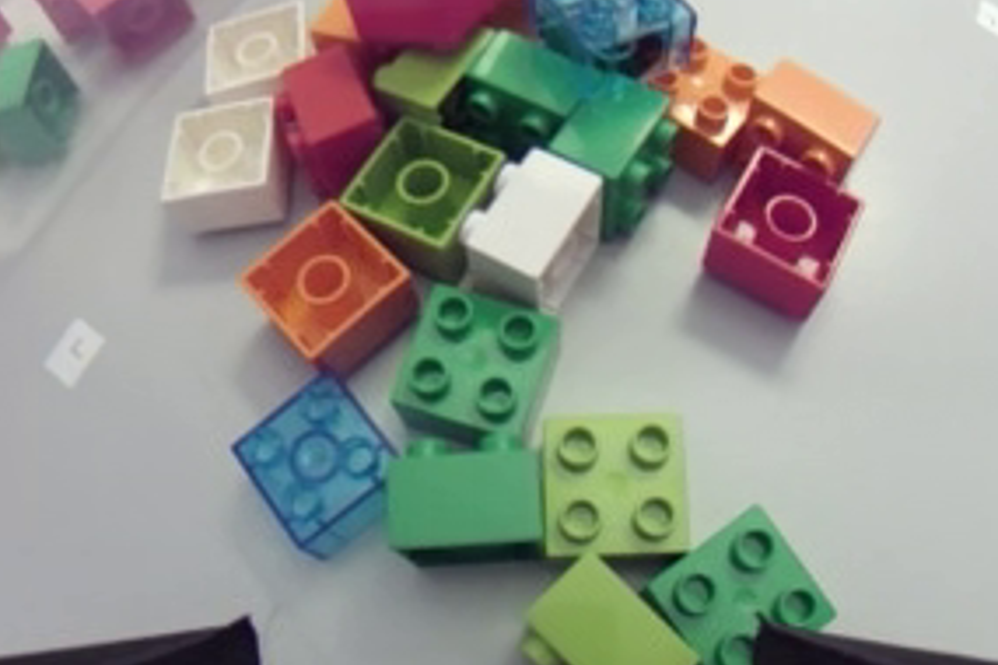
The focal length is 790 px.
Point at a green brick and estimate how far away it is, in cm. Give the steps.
Pixel: (484, 341)
Edge pixels: (411, 348), (541, 391)
Size in the image = √((541 − 411)² + (391 − 348)²) = 137 px
Real size ≈ 3.1 cm
Distance = focal length × real size / size in the image = 790 × 3.1 / 137 = 17.9 cm
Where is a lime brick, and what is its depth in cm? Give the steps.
Pixel: (618, 491)
Edge pixels: (616, 418), (616, 554)
Size in the image = 554 − 418 = 136 px
Real size ≈ 3.0 cm
Distance = focal length × real size / size in the image = 790 × 3.0 / 136 = 17.4 cm
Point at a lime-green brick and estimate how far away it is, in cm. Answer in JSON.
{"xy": [600, 635], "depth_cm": 15.1}
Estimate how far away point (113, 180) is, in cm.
22.9
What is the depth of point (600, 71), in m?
0.188
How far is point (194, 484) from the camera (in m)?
0.198
